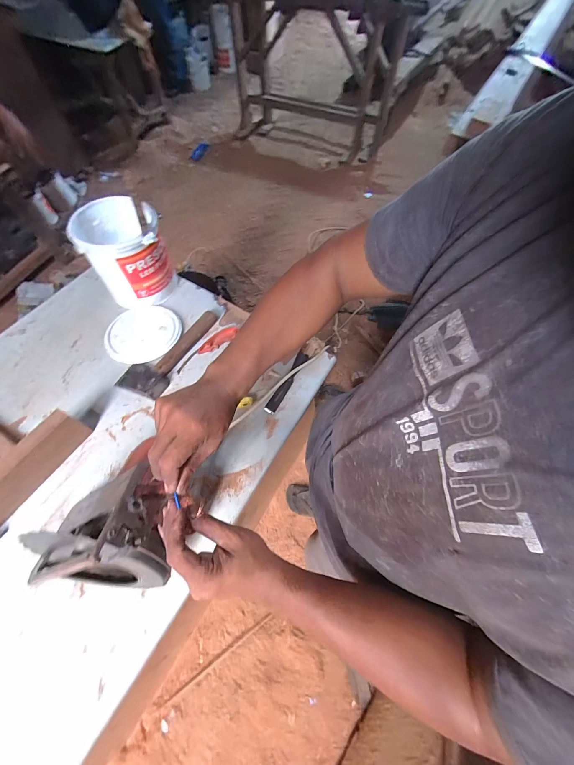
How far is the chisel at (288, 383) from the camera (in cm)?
68.4
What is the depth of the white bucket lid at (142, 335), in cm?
73.3
